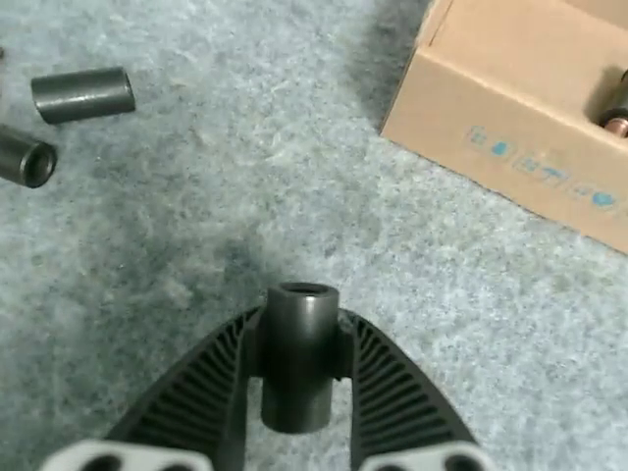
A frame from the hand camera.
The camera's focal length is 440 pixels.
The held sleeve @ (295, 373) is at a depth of 11.5 cm.
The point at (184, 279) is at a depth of 16.2 cm.
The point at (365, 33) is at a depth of 22.5 cm.
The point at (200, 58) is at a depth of 20.3 cm.
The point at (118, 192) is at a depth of 17.2 cm.
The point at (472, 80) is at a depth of 15.7 cm.
